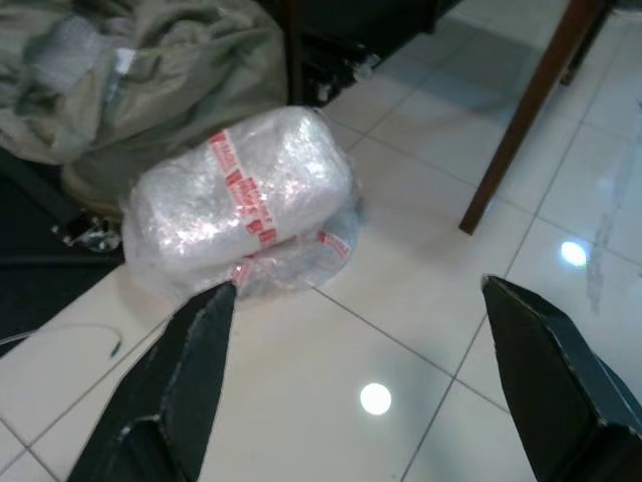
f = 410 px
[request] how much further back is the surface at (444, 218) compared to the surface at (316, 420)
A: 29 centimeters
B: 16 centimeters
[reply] A
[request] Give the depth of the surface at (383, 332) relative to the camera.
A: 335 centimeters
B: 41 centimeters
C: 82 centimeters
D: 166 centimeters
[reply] C
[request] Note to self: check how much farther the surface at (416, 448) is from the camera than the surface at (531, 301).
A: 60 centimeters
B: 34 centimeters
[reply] A
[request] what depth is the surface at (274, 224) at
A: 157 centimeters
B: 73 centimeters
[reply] B
